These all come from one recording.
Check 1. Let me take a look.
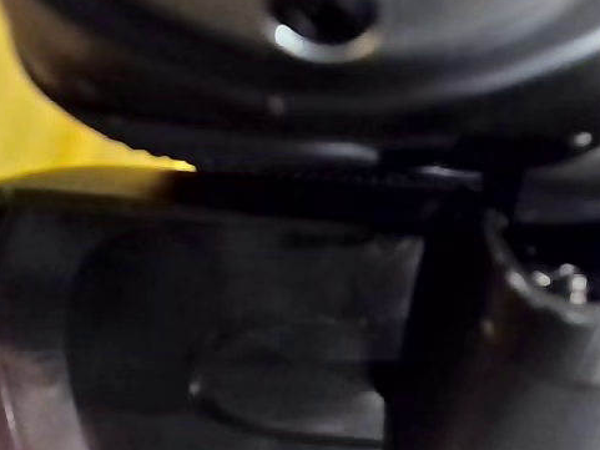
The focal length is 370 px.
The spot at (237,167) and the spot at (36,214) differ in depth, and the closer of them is the spot at (237,167).
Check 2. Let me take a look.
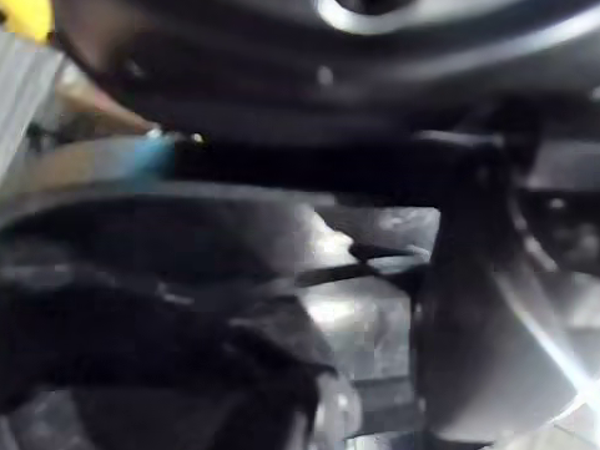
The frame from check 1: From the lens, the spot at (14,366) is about 12.7 centimeters away.
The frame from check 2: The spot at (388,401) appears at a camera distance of 10.2 centimeters.
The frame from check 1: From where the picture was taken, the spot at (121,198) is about 9.9 centimeters away.
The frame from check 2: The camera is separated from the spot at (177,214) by 8.2 centimeters.
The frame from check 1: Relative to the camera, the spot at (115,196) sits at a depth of 10.0 centimeters.
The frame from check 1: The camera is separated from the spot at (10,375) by 12.7 centimeters.
